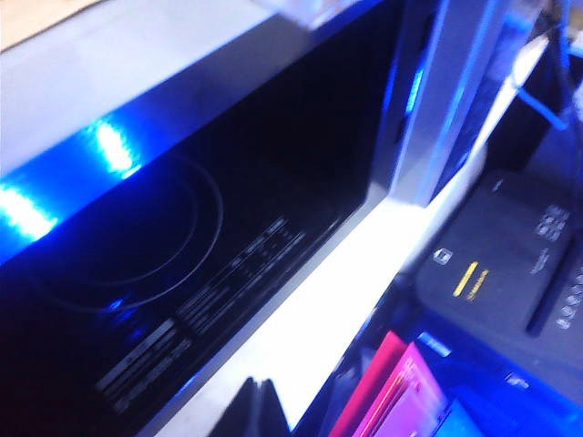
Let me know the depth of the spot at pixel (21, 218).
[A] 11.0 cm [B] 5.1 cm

[A] 11.0 cm

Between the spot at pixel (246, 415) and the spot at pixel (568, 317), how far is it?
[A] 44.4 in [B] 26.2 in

[B] 26.2 in

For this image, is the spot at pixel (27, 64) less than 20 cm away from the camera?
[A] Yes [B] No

[A] Yes

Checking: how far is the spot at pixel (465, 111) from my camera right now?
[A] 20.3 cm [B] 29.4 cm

[B] 29.4 cm

